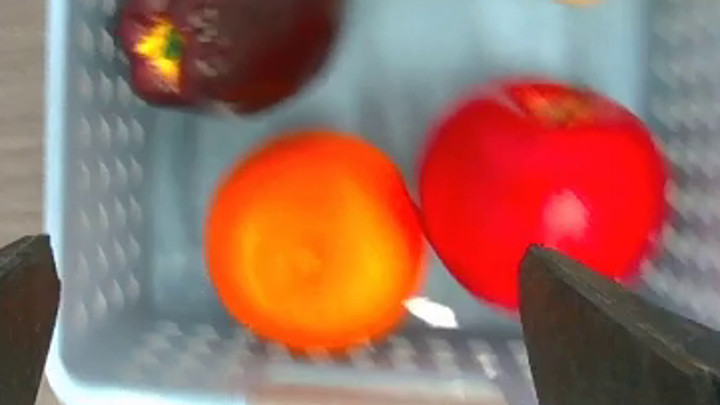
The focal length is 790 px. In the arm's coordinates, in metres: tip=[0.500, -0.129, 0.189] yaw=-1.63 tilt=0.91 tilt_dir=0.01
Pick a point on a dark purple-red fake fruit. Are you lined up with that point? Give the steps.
Dark purple-red fake fruit: pixel (232, 4)
Going straight down, the gripper lands at: (316, 228)
Gap right in the image ~ -0.024 m
Gap up in the image ~ 0.067 m
Image right, in the arm's axes = (cos(yaw), sin(yaw)) = (cos(-1.63), sin(-1.63)) = (-0.059, -0.998)
Image up, in the arm's axes = (-sin(yaw), cos(yaw)) = (0.998, -0.059)
Move = gap right * image right + gap up * image up = -0.024 * (-0.059, -0.998) + 0.067 * (0.998, -0.059) = (0.068, 0.020) m
New position = tip + move = (0.500, -0.129) + (0.068, 0.020) = (0.568, -0.109) m
Length of the move = sqrt(0.068**2 + 0.020**2) = 0.071 m
Lined up (within 0.02 m)? 0.071 >= 0.02, so no
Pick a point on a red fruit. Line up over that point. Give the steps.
Red fruit: pixel (539, 162)
Going straight down, the gripper lands at: (316, 228)
Gap right in the image ~ 0.067 m
Gap up in the image ~ 0.021 m
Image right, in the arm's axes = (cos(yaw), sin(yaw)) = (cos(-1.63), sin(-1.63)) = (-0.059, -0.998)
Image up, in the arm's axes = (-sin(yaw), cos(yaw)) = (0.998, -0.059)
Move = gap right * image right + gap up * image up = 0.067 * (-0.059, -0.998) + 0.021 * (0.998, -0.059) = (0.017, -0.068) m
New position = tip + move = (0.500, -0.129) + (0.017, -0.068) = (0.517, -0.197) m
Length of the move = sqrt(0.017**2 + (-0.068)**2) = 0.070 m
Lined up already (within 0.02 m)? 0.070 >= 0.02, so no
